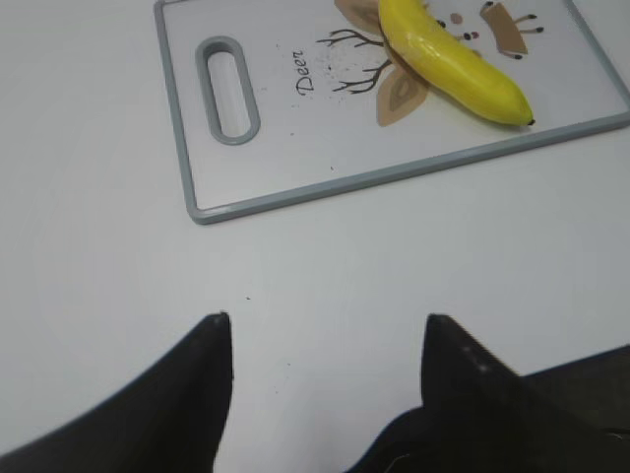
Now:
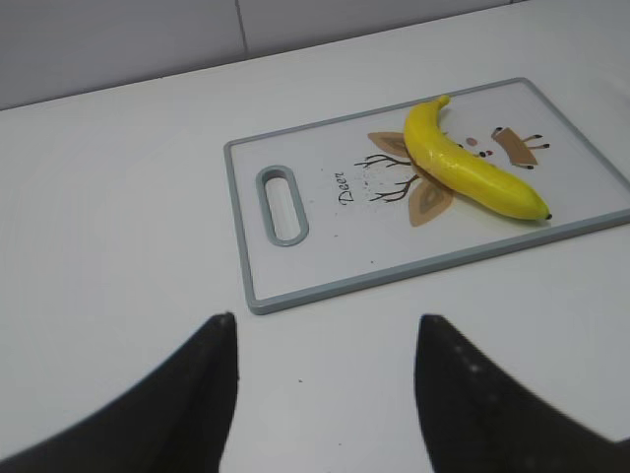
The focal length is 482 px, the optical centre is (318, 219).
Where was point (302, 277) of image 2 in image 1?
[252, 184]
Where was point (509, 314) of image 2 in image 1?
[475, 233]
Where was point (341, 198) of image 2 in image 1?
[299, 86]
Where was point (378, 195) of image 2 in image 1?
[343, 84]
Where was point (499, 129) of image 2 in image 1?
[489, 4]
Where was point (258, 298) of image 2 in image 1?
[201, 206]
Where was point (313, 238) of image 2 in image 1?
[265, 136]
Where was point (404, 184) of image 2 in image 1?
[373, 71]
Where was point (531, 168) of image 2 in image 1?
[519, 57]
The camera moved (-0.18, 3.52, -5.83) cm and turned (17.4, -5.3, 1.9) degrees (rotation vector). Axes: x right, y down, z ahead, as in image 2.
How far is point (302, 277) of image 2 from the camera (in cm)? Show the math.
Same point in image 1: (252, 184)
Lens distortion: small
With the camera's turn undone = (252, 184) rotated by (-17.4, 5.3, -1.9) degrees = (298, 334)
Disparity in y = 334 - 277 = 57 px
Pixels from centre = 334 - 219 = 115 px
Depth = (focal length × move down - pixels from centre × move ahead) / disparity = (482 × 3.52 - 115 × (-5.83)) / 57 = (1696.64 - (-670.45)) / 57 = 2367.09 / 57 = 41.5 cm
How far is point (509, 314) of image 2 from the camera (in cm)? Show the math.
Same point in image 1: (475, 233)
Lens distortion: small
With the camera's turn undone = (475, 233) rotated by (-17.4, 5.3, -1.9) degrees = (540, 382)
Disparity in y = 382 - 314 = 68 px
Pixels from centre = 382 - 219 = 163 px
Depth = (focal length × move down - pixels from centre × move ahead) / disparity = (482 × 3.52 - 163 × (-5.83)) / 68 = (1696.64 - (-950.29)) / 68 = 2646.93 / 68 = 38.9 cm
